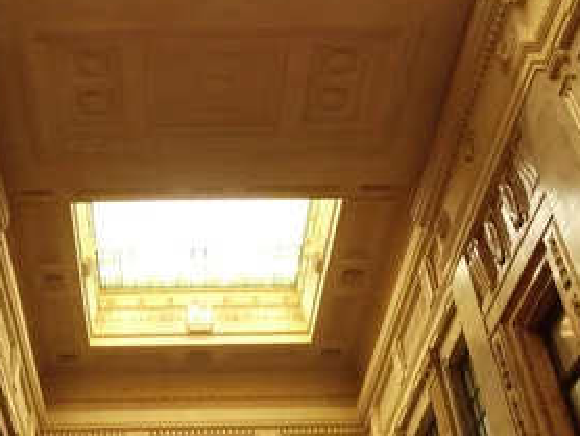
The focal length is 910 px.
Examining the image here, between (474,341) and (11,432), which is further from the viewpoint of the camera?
(11,432)

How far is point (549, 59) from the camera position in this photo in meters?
7.78

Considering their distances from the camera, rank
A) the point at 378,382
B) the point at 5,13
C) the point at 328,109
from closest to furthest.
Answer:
the point at 5,13 < the point at 328,109 < the point at 378,382

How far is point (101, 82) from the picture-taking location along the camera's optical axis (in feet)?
31.6

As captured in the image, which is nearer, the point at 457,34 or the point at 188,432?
the point at 457,34

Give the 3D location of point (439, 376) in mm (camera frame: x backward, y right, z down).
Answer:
(-11120, 1716, 1852)

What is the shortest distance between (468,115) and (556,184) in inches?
91.5

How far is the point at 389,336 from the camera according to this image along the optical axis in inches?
530

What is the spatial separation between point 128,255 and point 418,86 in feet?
20.5

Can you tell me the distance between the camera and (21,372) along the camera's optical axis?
1302cm

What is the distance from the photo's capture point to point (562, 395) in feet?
27.3

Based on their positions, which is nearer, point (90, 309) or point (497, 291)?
point (497, 291)

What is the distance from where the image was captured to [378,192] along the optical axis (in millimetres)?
11580

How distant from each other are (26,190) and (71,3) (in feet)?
9.87

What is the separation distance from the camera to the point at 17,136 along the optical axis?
33.3ft

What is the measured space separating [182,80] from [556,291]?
4.28 metres

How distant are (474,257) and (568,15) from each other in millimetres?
3094

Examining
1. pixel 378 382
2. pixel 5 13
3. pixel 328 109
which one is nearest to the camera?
pixel 5 13

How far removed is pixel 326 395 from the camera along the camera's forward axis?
1554 cm

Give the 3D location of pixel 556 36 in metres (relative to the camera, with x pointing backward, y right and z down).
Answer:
(-7.70, 2.12, -1.47)

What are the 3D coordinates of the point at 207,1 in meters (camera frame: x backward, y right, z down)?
(-8.90, -0.81, -2.13)

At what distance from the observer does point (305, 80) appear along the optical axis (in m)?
9.95

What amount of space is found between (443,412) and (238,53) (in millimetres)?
4773
